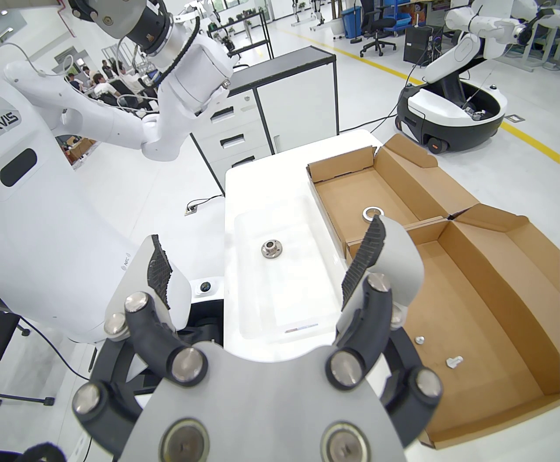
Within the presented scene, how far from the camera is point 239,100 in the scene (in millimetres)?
933

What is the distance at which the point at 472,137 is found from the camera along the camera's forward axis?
56.09 inches

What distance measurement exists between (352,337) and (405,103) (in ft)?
6.995

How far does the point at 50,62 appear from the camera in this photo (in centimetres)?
425.5

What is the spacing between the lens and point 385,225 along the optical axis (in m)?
0.094

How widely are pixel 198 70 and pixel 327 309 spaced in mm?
491

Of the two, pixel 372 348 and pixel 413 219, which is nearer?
pixel 372 348

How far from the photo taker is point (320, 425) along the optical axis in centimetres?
4.7

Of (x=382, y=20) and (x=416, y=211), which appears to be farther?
(x=382, y=20)

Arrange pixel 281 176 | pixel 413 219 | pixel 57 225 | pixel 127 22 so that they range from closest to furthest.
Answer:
pixel 127 22
pixel 57 225
pixel 413 219
pixel 281 176

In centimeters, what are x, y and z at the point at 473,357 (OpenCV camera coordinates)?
(32.6, 21.7, 30.5)

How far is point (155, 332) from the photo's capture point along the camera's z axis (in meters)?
0.066

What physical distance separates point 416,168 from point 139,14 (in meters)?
0.675

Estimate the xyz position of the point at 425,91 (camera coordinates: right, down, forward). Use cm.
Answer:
(124.6, -105.9, 160.5)

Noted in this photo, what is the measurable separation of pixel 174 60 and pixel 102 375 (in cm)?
38.9

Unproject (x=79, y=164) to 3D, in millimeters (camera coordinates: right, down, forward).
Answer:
(-3592, -1088, 3827)

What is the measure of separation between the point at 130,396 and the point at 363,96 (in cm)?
314.5

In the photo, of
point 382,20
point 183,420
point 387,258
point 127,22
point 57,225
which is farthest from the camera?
point 382,20

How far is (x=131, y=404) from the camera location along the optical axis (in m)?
0.061

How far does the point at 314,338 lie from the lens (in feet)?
1.288

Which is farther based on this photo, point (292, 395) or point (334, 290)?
point (334, 290)

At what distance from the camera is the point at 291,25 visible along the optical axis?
5121 millimetres

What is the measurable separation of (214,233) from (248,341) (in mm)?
1289
